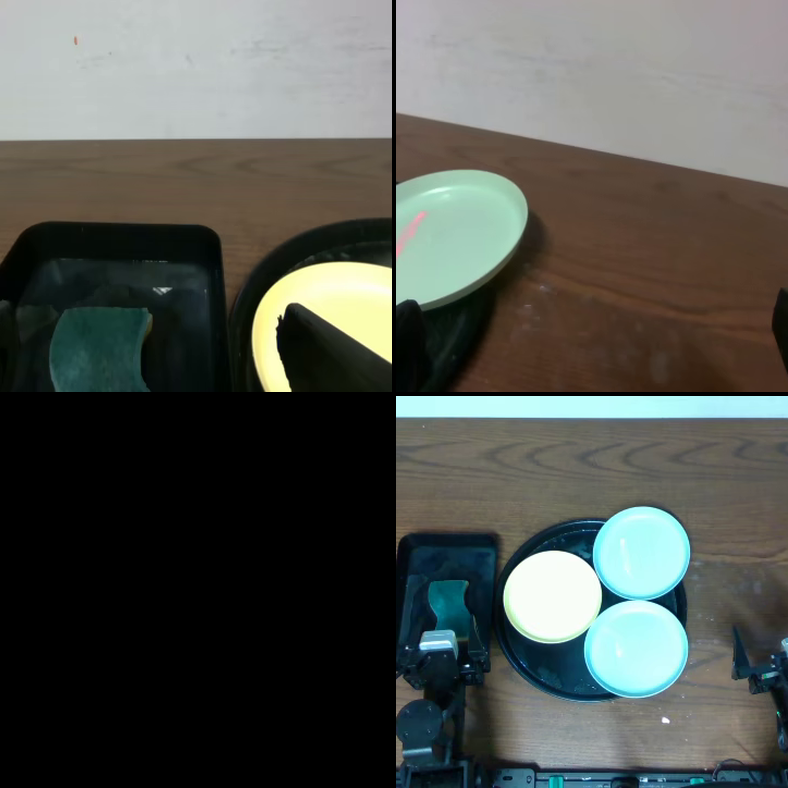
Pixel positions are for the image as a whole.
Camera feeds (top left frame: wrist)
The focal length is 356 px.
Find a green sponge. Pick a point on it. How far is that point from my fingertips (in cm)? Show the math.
Where the fingertips would meet: at (145, 321), depth ≈ 9.5 cm
Green sponge: at (99, 347), depth ≈ 24.2 cm
Forward = object depth - fingertip depth = 24.2 - 9.5 = 14.7 cm
Right of the fingertips ≈ -3.3 cm
Down from the fingertips ≈ 7.0 cm
Total distance = √(forward² + right² + down²) = √(14.7² + (-3.3)² + 7.0²) = 16.6 cm
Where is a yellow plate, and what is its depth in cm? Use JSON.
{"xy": [365, 316], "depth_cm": 28.1}
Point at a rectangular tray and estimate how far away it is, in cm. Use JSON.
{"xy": [114, 241], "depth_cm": 35.0}
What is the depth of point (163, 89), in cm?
57.4
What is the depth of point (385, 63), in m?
0.521
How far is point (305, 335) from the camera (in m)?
0.081
